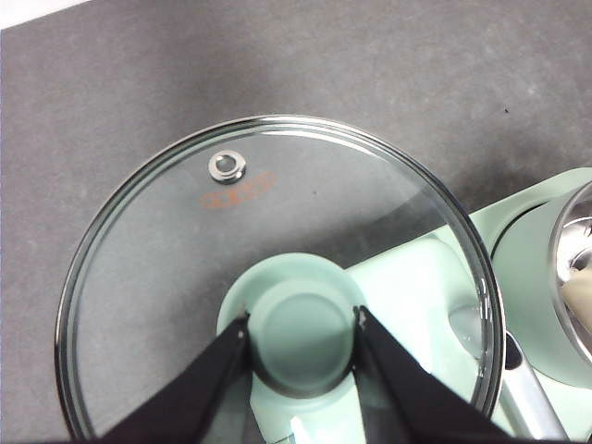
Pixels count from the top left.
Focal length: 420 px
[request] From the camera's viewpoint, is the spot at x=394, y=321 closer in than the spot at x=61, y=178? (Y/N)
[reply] Y
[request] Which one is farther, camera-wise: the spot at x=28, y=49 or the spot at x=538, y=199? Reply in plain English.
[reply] The spot at x=28, y=49, by depth.
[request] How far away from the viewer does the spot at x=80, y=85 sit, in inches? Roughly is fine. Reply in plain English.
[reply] 17 inches, roughly.
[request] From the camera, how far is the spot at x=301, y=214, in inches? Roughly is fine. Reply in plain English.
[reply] Looks like 16 inches.
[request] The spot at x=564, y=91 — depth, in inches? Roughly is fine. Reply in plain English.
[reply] Roughly 18 inches from the viewpoint.
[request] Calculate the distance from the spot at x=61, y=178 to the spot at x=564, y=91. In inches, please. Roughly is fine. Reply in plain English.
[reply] Close to 21 inches.
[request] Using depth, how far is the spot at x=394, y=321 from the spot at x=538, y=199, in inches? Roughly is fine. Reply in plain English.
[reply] They're about 7 inches apart.
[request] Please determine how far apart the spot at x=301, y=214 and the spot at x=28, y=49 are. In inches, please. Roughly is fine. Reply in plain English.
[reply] Around 13 inches.
